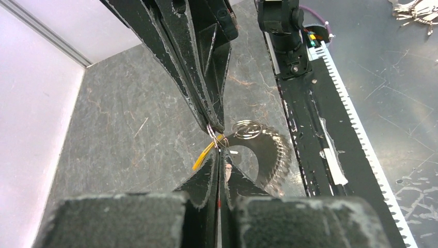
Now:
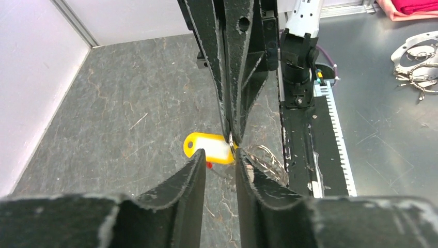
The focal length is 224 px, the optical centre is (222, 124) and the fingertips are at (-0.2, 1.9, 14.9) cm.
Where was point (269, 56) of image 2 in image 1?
[224, 26]
